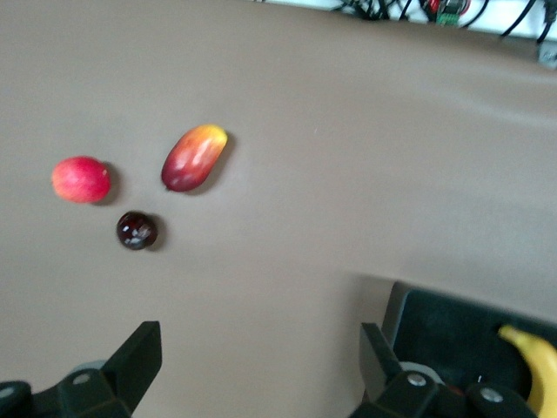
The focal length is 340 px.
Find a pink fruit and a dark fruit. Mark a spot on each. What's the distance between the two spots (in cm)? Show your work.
Pink fruit: pixel (80, 178), depth ≈ 50.2 cm
Dark fruit: pixel (136, 228), depth ≈ 50.4 cm
Offset in the image plane ≈ 11.3 cm
Depth offset = 50.4 - 50.2 = 0.2 cm
Total distance = √(offset in the image plane² + depth offset²) = √(11.3² + 0.2²) = 11.3 cm
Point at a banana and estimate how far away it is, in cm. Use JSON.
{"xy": [538, 353], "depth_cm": 45.4}
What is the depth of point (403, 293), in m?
0.485
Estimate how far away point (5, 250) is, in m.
0.588
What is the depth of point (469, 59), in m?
0.490
